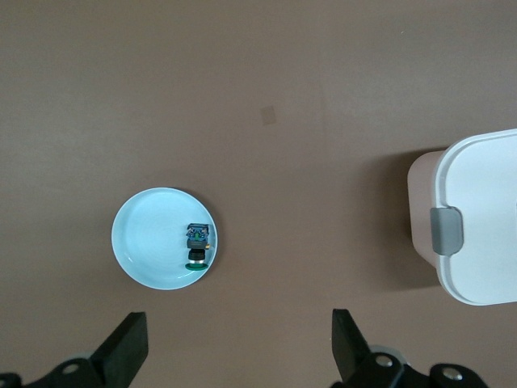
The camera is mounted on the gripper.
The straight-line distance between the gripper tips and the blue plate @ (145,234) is forty-four centimetres.
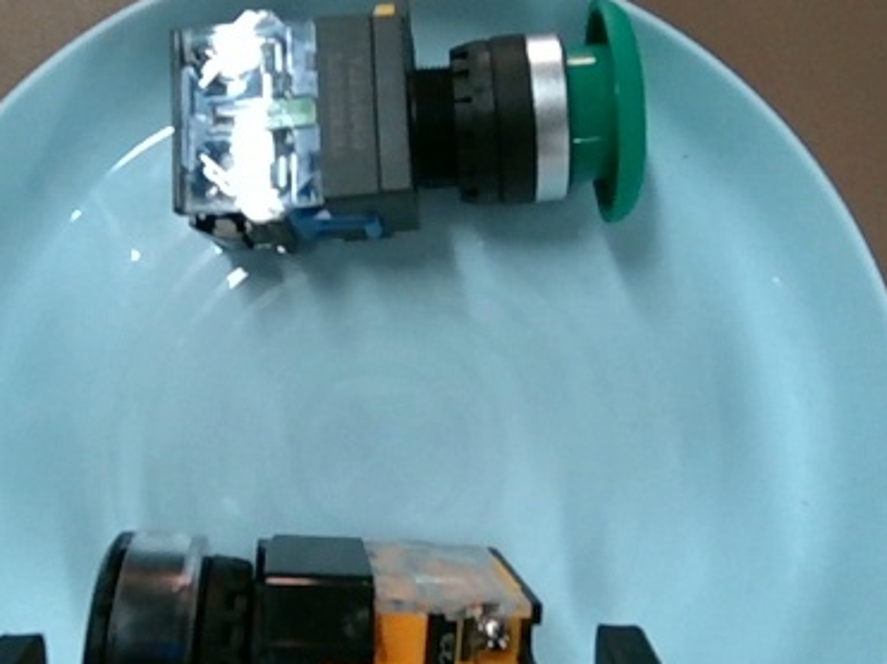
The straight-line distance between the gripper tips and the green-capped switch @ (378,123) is nine centimetres.
